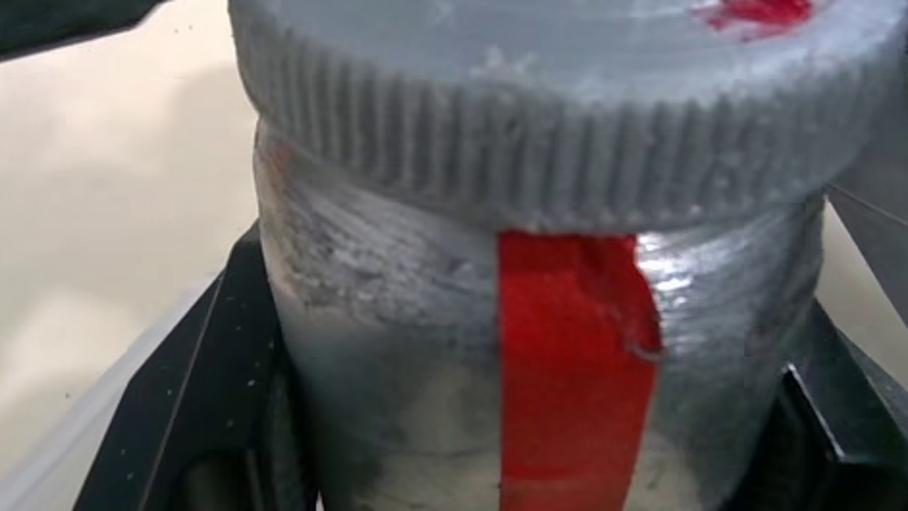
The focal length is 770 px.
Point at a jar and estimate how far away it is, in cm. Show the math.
Position in the image: (550, 459)
Endpoints: (263, 242), (818, 242)
Span in pixels = 818 - 263 = 555 px
Real span ≈ 4.4 cm
Depth = focal length · real span / span in pixels = 770 · 4.4 / 555 = 6.1 cm
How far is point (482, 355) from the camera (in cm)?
5.4
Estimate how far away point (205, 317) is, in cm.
7.0
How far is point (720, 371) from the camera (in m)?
0.056
